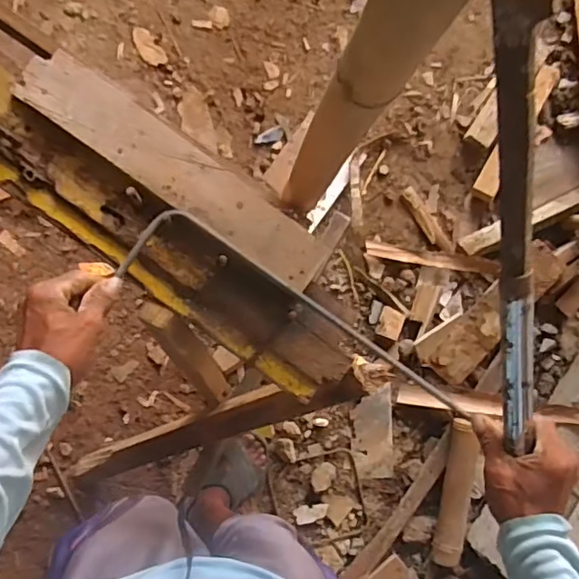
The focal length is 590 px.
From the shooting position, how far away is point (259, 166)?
1430 millimetres

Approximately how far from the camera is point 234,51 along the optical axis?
57.62 inches

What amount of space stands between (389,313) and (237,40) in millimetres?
741

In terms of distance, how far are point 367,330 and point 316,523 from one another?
479mm

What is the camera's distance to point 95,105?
58.4cm

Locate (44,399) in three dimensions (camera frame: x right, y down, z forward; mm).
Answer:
(-196, 91, 469)

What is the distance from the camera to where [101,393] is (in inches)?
53.53

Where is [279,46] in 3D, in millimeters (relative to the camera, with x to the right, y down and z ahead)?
(-21, -569, 1470)

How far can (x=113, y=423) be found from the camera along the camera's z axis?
4.350ft

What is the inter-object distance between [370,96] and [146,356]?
0.99 m

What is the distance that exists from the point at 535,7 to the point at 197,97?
45.36 inches

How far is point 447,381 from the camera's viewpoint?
1.39 metres

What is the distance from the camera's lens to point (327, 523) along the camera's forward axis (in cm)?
134.5

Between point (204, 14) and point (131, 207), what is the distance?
3.357 feet

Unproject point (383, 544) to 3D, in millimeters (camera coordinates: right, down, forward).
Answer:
(228, 619, 1346)

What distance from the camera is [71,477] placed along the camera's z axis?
4.276 feet

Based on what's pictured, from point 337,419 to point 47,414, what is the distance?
0.98 meters

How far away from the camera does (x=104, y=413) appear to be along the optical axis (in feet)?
4.39
